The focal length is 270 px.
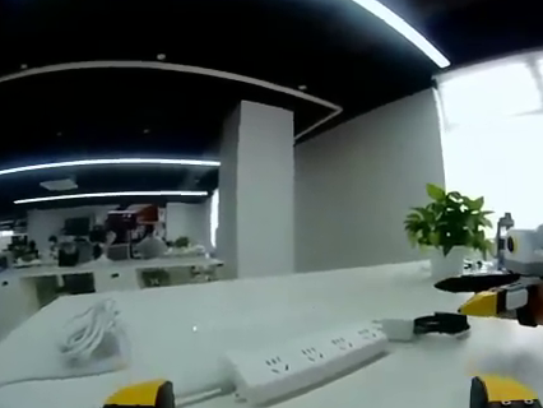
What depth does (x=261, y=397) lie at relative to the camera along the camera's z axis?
0.659 feet

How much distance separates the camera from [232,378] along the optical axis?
0.752 feet

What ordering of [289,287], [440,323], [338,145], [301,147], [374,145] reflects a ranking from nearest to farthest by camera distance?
[440,323] → [289,287] → [374,145] → [338,145] → [301,147]

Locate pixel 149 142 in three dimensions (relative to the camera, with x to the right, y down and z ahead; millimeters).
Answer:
(-2161, -1163, 4373)

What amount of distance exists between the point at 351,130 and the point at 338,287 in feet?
9.789

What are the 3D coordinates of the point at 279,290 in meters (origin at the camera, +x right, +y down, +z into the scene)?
(0.023, 0.264, 0.802)

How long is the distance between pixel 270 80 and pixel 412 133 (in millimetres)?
1683

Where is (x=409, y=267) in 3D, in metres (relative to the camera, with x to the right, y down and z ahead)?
(0.698, 0.304, 1.210)

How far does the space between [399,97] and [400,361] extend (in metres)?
3.131

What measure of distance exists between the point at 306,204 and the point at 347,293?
336.9 centimetres

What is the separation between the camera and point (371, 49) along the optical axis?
2.309 m

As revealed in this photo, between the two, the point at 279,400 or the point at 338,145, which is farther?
the point at 338,145

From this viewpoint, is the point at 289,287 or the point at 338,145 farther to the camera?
the point at 338,145

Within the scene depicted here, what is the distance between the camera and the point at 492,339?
256mm

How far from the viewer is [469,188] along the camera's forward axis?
1977mm

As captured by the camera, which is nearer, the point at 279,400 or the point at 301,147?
the point at 279,400

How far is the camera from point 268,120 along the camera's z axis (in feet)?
11.836

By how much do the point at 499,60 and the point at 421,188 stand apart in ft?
5.365

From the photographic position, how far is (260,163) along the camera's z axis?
138.03 inches

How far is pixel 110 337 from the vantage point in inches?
11.95

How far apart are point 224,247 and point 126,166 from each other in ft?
9.613

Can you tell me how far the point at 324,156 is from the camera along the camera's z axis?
149.21 inches

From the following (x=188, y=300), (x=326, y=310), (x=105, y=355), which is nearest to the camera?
(x=105, y=355)
